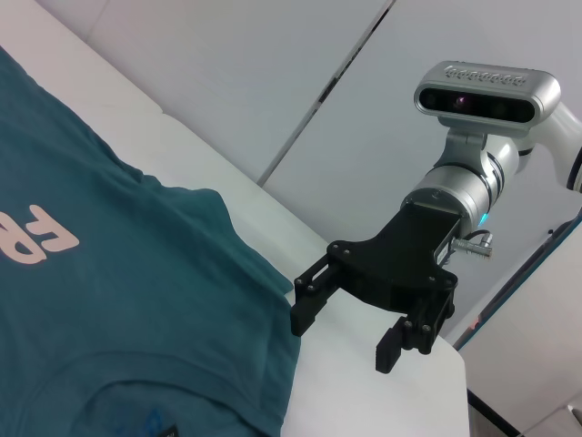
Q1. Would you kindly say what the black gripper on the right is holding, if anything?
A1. The black gripper isn't holding anything; its jaws are empty.

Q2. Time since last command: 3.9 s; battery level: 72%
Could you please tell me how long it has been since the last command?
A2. 3.9 s

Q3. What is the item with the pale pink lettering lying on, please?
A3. The teal shirt is lying on a white table.

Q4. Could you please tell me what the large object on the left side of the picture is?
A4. A teal shirt

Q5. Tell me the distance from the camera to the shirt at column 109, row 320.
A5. 36.2 cm

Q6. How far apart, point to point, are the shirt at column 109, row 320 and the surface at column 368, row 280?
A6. 17.0 cm

